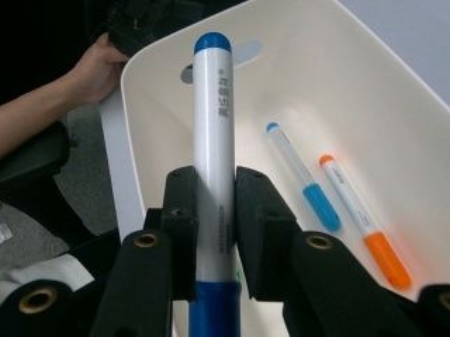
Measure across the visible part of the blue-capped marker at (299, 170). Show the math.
True span ≈ 12.9 cm
Opposite edges: (270, 124), (336, 229)
Span in the image = √((336 - 270)² + (229 - 124)²) = 124 px
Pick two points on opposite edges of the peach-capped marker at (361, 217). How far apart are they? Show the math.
True span ≈ 13.1 cm
Opposite edges: (323, 156), (405, 288)
Span in the image = √((405 - 323)² + (288 - 156)²) = 155 px
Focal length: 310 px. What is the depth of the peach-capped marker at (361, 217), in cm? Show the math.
Distance from the camera = focal length · true span / span in the image = 310 · 13.1 / 155 = 26.2 cm
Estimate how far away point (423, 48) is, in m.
0.34
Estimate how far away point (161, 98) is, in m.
0.31
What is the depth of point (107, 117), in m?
0.45
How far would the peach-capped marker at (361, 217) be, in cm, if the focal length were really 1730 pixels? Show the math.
Distance from the camera = focal length · true span / span in the image = 1730 · 13.1 / 155 = 146.2 cm
